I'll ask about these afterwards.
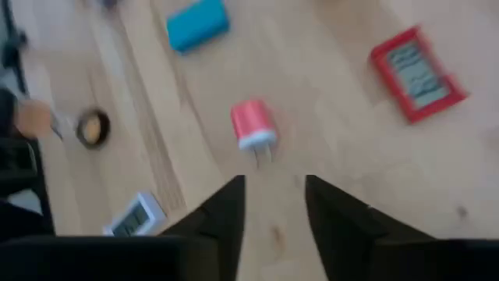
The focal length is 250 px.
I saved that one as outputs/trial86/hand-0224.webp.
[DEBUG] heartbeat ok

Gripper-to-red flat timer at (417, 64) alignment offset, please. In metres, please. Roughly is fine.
right: 0.10 m, up: 0.04 m
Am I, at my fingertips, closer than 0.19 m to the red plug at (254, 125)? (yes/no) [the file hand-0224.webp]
yes
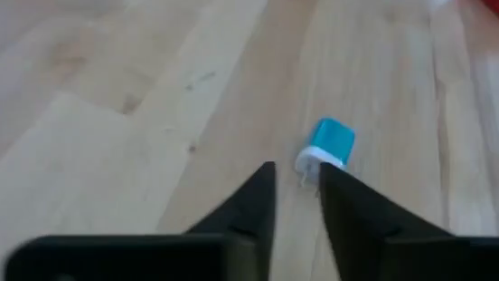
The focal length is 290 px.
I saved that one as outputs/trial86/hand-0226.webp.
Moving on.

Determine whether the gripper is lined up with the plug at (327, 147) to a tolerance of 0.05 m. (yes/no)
yes
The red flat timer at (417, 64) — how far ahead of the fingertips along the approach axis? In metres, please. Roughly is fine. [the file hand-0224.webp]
0.09 m
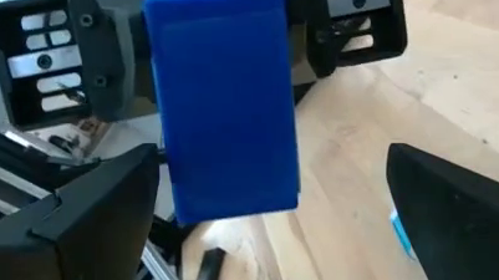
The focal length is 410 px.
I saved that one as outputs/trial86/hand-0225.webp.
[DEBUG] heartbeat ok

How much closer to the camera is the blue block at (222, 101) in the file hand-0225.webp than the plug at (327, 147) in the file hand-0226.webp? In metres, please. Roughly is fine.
0.08 m
